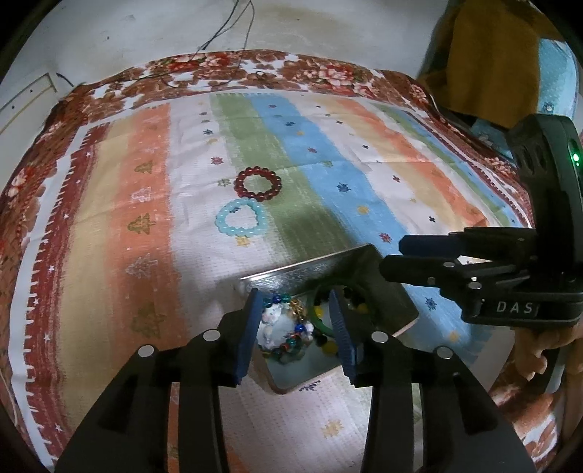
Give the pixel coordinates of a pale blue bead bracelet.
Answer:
(241, 218)

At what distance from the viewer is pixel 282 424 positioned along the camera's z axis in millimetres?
153

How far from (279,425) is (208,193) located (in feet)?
1.01

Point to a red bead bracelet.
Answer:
(258, 185)

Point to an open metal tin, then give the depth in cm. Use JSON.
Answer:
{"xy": [302, 267], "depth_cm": 19.8}

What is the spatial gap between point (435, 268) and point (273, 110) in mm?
565

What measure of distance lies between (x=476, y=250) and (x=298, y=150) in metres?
0.36

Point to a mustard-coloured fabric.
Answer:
(491, 54)

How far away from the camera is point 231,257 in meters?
0.25

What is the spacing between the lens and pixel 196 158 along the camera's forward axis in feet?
1.15

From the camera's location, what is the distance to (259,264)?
25.6cm

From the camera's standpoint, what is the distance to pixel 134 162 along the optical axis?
1.040ft

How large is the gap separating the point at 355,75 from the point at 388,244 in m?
0.95

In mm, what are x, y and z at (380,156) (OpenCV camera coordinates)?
(199, -195, 469)

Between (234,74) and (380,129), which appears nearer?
(380,129)

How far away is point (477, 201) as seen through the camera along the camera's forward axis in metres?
0.48

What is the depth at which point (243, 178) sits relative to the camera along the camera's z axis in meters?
0.34

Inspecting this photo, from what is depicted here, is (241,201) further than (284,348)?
Yes

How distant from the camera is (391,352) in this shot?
6.7 centimetres

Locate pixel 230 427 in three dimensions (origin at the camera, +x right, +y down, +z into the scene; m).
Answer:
(-0.057, 0.166, 0.140)

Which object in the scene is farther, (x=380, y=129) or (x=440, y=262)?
(x=380, y=129)
